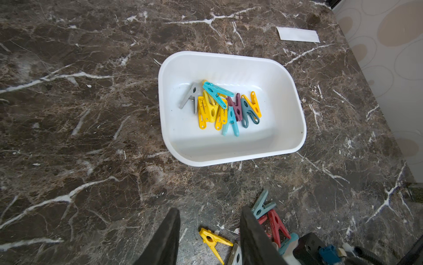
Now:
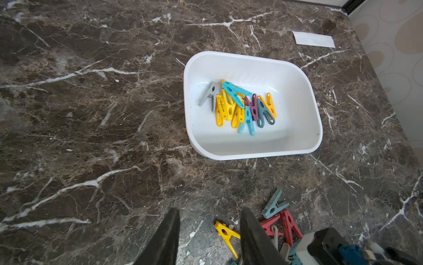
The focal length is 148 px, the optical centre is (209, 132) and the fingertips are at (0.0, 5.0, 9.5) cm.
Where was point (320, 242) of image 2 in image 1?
[303, 245]
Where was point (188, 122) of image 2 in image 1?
[164, 127]
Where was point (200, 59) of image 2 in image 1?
[176, 60]
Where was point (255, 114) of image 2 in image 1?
[239, 114]
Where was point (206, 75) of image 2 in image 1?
[186, 76]
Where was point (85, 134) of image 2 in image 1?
[54, 146]
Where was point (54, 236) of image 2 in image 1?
[21, 260]
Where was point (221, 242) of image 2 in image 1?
[206, 249]
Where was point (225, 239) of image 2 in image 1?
[210, 246]
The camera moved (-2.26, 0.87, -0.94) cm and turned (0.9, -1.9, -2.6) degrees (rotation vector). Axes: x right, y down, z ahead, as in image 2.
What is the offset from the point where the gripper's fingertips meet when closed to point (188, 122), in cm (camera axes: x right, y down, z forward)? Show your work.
Match in image 1: (164, 127)
Lens distortion: small
With the camera's turn undone = (164, 127) rotated by (-0.9, 1.9, 2.6) degrees = (170, 127)
Parallax in x = 170 − 188 = -18 px
Pixels from centre = 170 − 209 = -39 px
Depth = (focal length × move right − pixels from centre × move ahead) / parallax = (148 × (-2.26) − (-39) × (-0.94)) / (-18) = (-334.48 − 36.66) / (-18) = -371.14 / (-18) = 20.6 cm
Right of the camera = (x − centre x) × depth / focal length = (188 − 209) × 20.6 / 148 = -2.9 cm
Down from the camera = (y − centre y) × depth / focal length = (122 − 132) × 20.6 / 148 = -1.4 cm
Offset = (right, down, depth) − fingertips = (-2.9, -1.4, 20.6) − (0.0, 5.0, 9.5) = (-2.9, -6.4, 11.1) cm
Between the fingers? no
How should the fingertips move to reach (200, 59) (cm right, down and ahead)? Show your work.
Match in image 1: (176, 60)
Lens distortion: small
With the camera's turn undone = (176, 60) rotated by (-0.9, 1.9, 2.6) degrees = (185, 62)
Parallax in x = 185 − 200 = -15 px
Pixels from centre = 185 − 209 = -24 px
Depth = (focal length × move right − pixels from centre × move ahead) / parallax = (148 × (-2.26) − (-24) × (-0.94)) / (-15) = (-334.48 − 22.56) / (-15) = -357.04 / (-15) = 23.8 cm
Right of the camera ≈ -1.4 cm
Down from the camera ≈ -11.0 cm
Offset = (right, down, depth) − fingertips = (-1.4, -11.0, 23.8) − (0.0, 5.0, 9.5) = (-1.4, -16.0, 14.3) cm
Between the fingers? no
